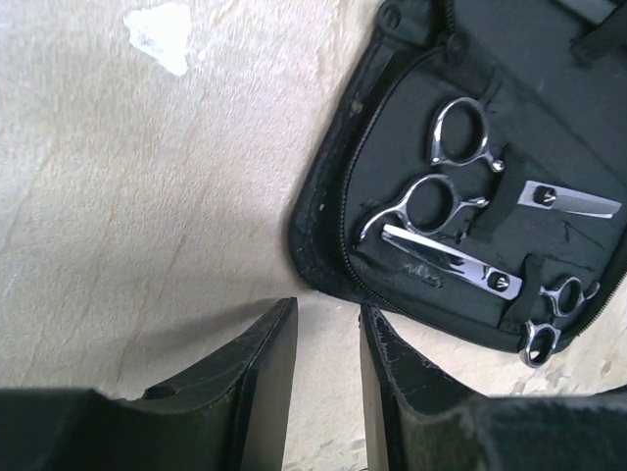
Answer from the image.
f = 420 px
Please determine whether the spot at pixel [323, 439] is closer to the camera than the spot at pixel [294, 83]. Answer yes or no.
No

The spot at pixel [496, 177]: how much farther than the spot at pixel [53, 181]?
2.3 inches

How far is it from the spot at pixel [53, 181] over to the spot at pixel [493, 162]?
6.0 inches

